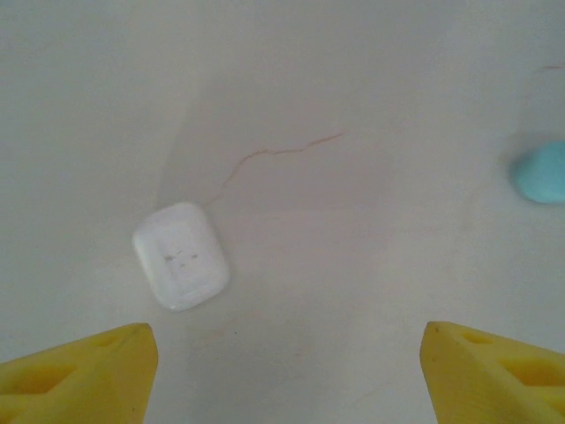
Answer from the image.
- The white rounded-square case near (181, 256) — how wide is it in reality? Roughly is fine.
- Approx. 45 millimetres
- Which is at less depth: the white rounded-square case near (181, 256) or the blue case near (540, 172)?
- The white rounded-square case
